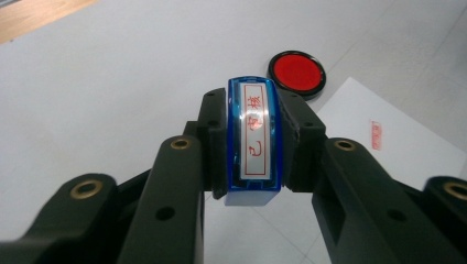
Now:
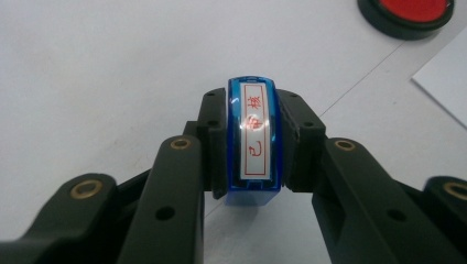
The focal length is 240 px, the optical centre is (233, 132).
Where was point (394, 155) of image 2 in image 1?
hidden
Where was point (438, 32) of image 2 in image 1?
[321, 95]
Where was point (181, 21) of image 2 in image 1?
[144, 106]
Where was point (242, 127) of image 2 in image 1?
moved
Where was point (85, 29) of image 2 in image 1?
[76, 118]
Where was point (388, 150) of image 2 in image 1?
hidden
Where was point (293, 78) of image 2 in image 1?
hidden
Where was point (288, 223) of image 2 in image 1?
[224, 239]
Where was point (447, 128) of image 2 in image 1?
hidden
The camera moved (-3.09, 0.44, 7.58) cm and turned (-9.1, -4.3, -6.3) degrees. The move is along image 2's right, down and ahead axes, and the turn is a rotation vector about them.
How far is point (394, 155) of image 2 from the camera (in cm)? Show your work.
Match in image 1: hidden, so can't triangulate
Depth by eye ≈ 15.0 cm
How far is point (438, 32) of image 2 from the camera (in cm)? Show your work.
Match in image 1: (321, 95)
Lens distortion: small
Without the rotation = (321, 95) rotated by (9.1, 4.3, 6.3) degrees = (352, 65)
Shift in x = 352 − 438 = -86 px
Pixels from centre = 352 − 233 = 119 px
Depth = (focal length × move right − pixels from centre × move ahead) / shift = (240 × (-3.09) − 119 × 7.58) / (-86) = (-741.6 − 902.02) / (-86) = -1643.62 / (-86) = 19.1 cm
